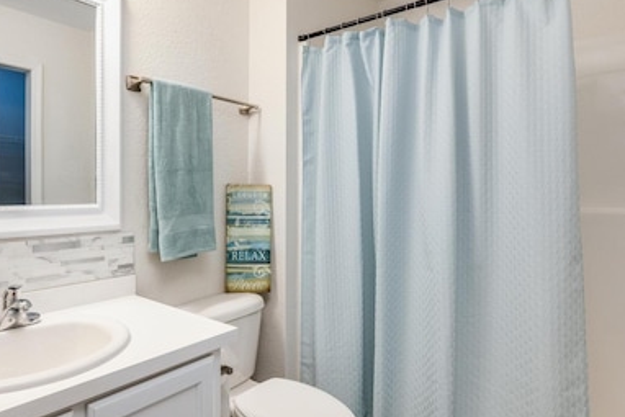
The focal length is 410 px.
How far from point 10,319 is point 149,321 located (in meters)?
0.36

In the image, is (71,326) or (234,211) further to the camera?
(234,211)

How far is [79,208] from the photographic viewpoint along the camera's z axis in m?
1.26

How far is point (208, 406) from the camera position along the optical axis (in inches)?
43.0

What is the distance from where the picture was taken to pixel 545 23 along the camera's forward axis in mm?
1323

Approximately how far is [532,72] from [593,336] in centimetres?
124

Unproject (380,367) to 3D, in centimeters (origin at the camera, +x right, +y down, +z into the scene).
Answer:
(24, 60, 162)

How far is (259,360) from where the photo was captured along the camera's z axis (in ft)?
6.28

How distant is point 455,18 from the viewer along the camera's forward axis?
4.82ft

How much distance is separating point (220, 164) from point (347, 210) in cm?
59

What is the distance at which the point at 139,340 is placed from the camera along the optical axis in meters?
1.03

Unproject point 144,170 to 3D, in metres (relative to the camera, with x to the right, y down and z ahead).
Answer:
(-0.63, -0.14, 1.46)

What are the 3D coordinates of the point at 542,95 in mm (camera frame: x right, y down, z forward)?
(692, -351, 1329)

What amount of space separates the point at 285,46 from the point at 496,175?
40.1 inches

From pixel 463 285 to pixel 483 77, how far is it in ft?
2.34

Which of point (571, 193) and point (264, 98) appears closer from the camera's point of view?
point (571, 193)

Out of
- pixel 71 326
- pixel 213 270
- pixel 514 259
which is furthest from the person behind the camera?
pixel 213 270

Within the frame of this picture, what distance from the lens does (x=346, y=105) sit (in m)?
1.72

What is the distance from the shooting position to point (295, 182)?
6.13 feet

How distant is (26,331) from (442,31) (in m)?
1.61

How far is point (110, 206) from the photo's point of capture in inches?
52.8

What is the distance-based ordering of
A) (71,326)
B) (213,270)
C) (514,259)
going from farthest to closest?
1. (213,270)
2. (514,259)
3. (71,326)
